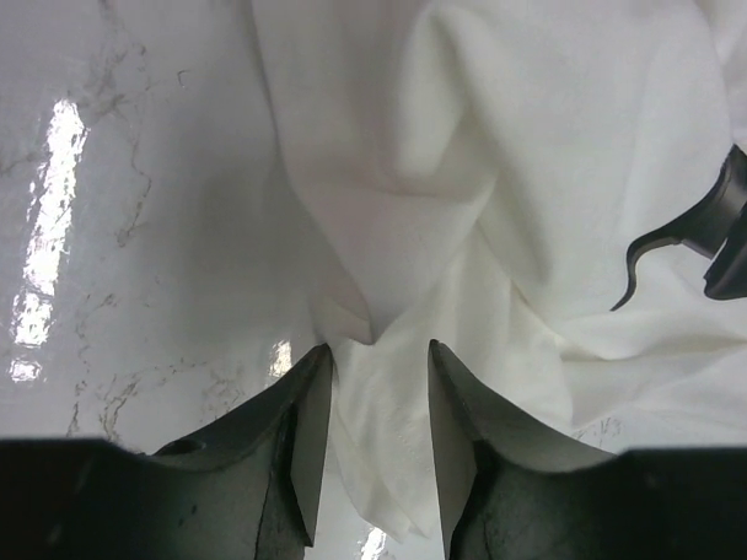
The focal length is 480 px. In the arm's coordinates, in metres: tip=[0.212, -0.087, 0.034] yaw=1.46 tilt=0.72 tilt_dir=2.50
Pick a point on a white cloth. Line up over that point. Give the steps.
White cloth: at (483, 150)
Going straight down, the gripper lands at: (361, 341)
Error right in the image ≈ 0.025 m
Error up in the image ≈ 0.060 m
Image right, in the arm's axes = (cos(yaw), sin(yaw)) = (cos(1.46), sin(1.46)) = (0.111, 0.994)
Image up, in the arm's axes = (-sin(yaw), cos(yaw)) = (-0.994, 0.111)
Move = error right * image right + error up * image up = 0.025 * (0.111, 0.994) + 0.060 * (-0.994, 0.111) = (-0.057, 0.032) m
Target = tip + move = (0.212, -0.087) + (-0.057, 0.032) = (0.155, -0.055) m
Length of the move = sqrt((-0.057)^2 + 0.032^2) = 0.065 m
Lined up before moving (within 0.02 m)? 0.065 >= 0.02, so no
